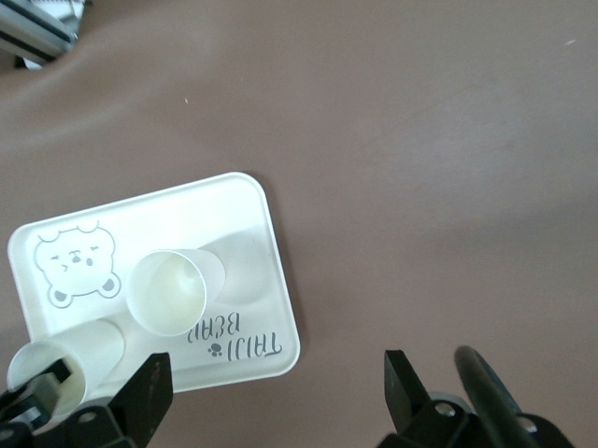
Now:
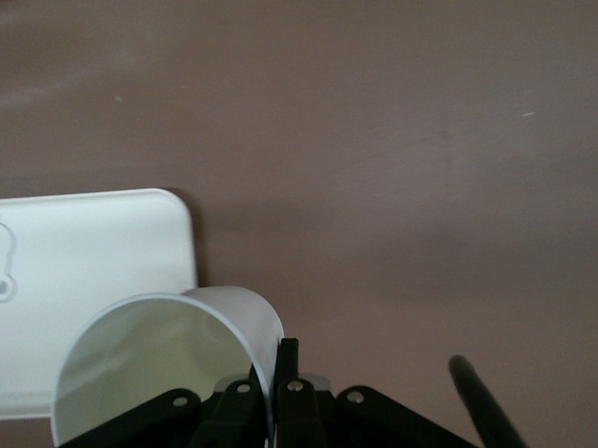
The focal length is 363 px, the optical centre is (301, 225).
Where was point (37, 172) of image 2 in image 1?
[126, 177]
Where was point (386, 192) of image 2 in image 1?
[443, 141]
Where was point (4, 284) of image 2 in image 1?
[111, 282]
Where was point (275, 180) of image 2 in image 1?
[337, 148]
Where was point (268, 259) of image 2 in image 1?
[342, 222]
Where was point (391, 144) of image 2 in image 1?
[441, 95]
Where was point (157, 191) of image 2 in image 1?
[233, 175]
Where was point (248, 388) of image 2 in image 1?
on the gripper
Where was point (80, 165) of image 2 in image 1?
[162, 165]
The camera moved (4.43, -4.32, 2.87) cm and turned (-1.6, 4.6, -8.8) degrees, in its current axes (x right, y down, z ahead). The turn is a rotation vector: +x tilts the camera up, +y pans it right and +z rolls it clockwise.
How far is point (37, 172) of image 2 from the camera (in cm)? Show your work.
Same point in image 1: (126, 177)
Lens distortion: small
Without the rotation = (126, 177) rotated by (1.6, -4.6, 8.8) degrees = (98, 135)
Parallax in x = 98 - 37 = 61 px
Pixels from centre = 98 - 301 = -203 px
Depth = (focal length * move right - pixels from centre * move ahead) / parallax = (363 * 4.43 - (-203) * 2.87) / 61 = (1608.09 - (-582.61)) / 61 = 2190.7 / 61 = 35.9 cm
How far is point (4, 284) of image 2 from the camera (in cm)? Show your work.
Same point in image 1: (111, 282)
Lens distortion: small
Without the rotation = (111, 282) rotated by (1.6, -4.6, 8.8) degrees = (67, 241)
Parallax in x = 67 - 4 = 63 px
Pixels from centre = 67 - 301 = -234 px
Depth = (focal length * move right - pixels from centre * move ahead) / parallax = (363 * 4.43 - (-234) * 2.87) / 63 = (1608.09 - (-671.58)) / 63 = 2279.67 / 63 = 36.2 cm
